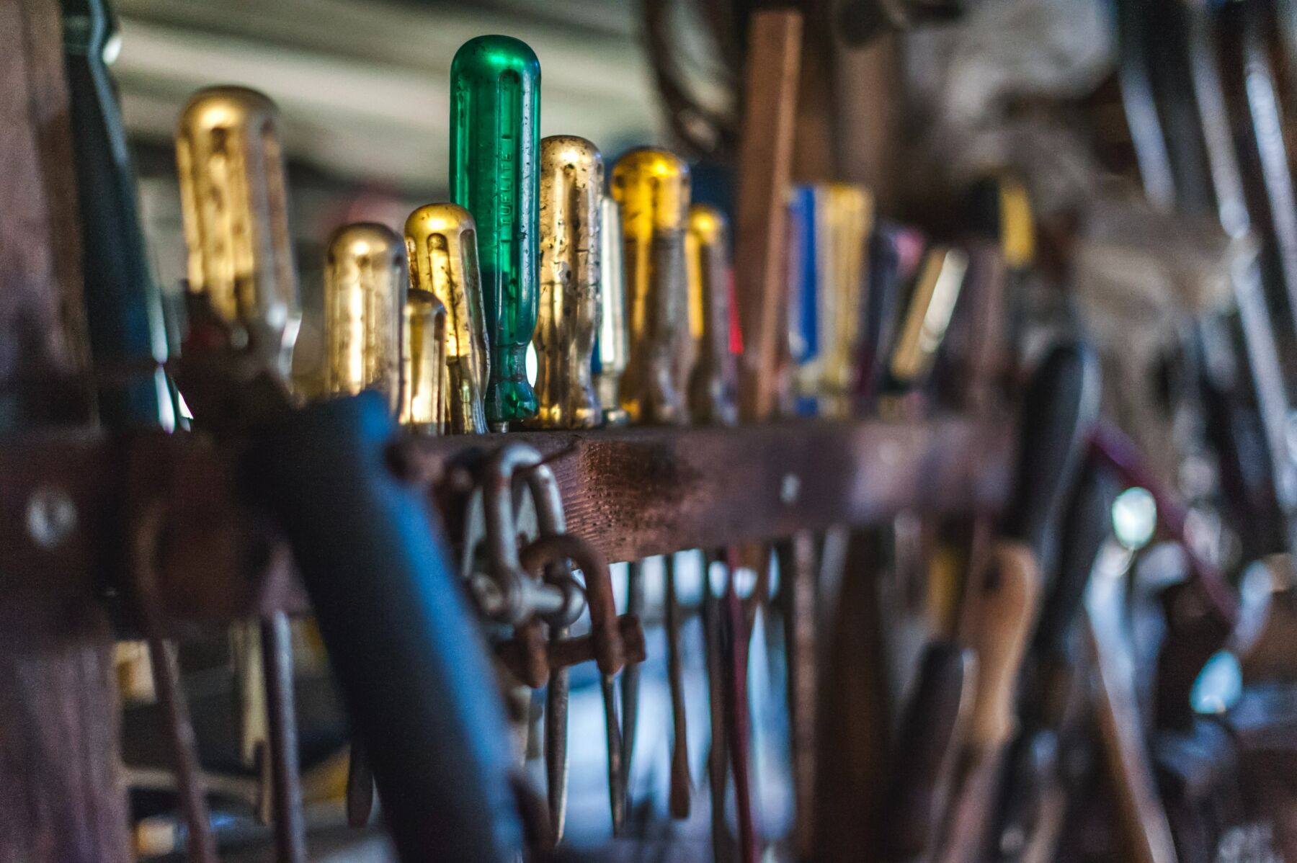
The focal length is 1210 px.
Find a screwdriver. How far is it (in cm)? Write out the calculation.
Position in the image: (570, 394)
Opposite edges: (559, 835), (564, 135)
Size in the image = √((564 - 559)² + (835 - 135)²) = 700 px
Actual size ≈ 19.1 cm
Distance = focal length × actual size / size in the image = 1210 × 19.1 / 700 = 33.0 cm
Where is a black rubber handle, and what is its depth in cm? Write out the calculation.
Position in the image: (1050, 444)
Opposite edges: (1040, 568), (1076, 342)
Size in the image = √((1076 - 1040)² + (568 - 342)²) = 229 px
Actual size ≈ 10.4 cm
Distance = focal length × actual size / size in the image = 1210 × 10.4 / 229 = 55.0 cm
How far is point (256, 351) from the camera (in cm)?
25.7
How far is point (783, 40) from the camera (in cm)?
44.8
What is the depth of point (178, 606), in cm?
25.6
